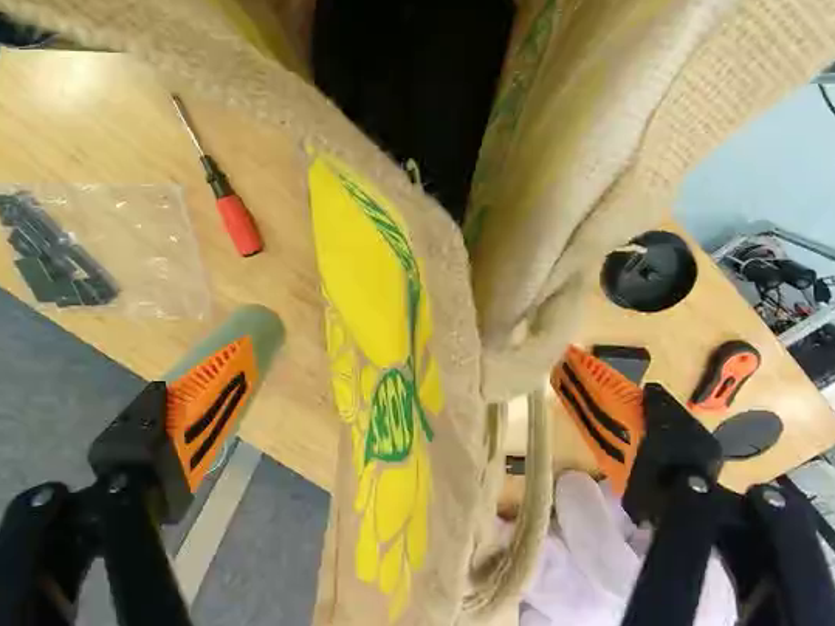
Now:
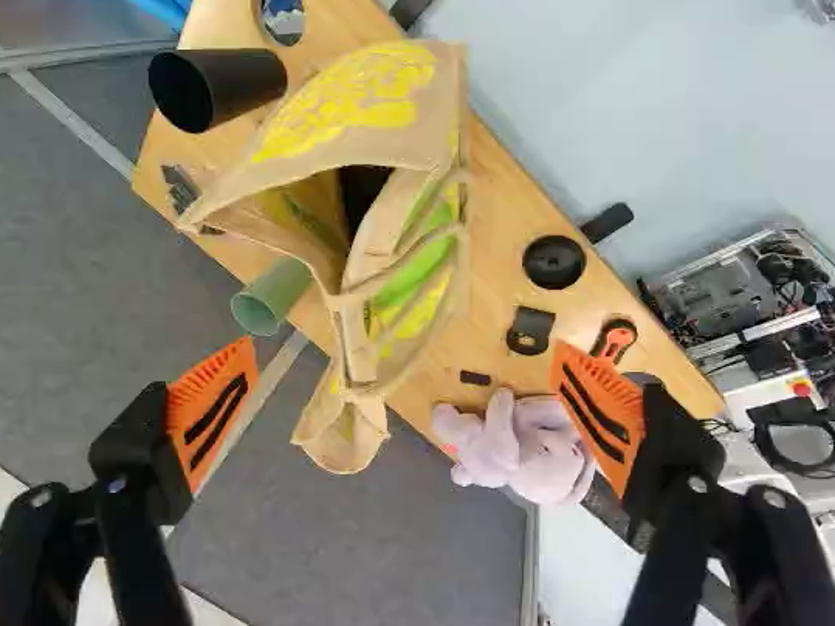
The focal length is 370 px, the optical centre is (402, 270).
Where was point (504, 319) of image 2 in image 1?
hidden
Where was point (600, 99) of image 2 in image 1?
hidden
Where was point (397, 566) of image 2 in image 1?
out of view
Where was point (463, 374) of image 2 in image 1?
[508, 460]
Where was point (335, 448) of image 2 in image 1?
out of view
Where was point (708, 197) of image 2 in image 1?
[677, 212]
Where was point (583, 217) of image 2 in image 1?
hidden
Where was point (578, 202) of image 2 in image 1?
hidden
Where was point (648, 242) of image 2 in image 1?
hidden
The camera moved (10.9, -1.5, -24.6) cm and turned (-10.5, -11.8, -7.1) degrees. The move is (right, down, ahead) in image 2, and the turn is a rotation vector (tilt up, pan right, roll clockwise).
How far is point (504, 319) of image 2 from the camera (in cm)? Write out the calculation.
Same point in image 1: hidden, so can't triangulate
Depth ≈ 67.3 cm
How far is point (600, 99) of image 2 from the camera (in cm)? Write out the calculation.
Same point in image 1: hidden, so can't triangulate
Depth ≈ 103.8 cm
